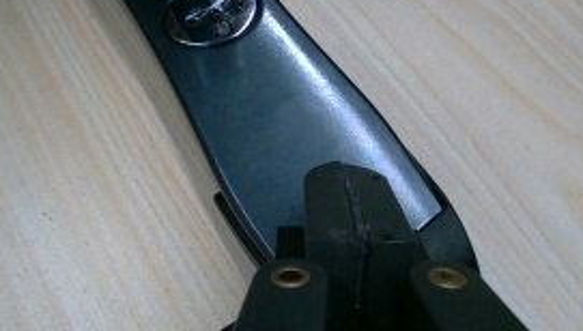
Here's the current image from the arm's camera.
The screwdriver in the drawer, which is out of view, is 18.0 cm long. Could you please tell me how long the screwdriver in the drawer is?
The screwdriver is 18.0 cm long.

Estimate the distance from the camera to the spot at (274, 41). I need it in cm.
Roughly 13.3 centimetres.

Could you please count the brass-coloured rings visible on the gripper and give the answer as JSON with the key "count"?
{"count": 2}

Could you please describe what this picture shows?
A long, dark, glossy object with a shiny round fitting near one end is on a light wood-grain surface, with a black gripper in front of it.

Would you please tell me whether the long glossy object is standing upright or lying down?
It is lying down.

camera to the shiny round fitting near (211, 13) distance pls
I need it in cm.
Close to 13.6 centimetres.

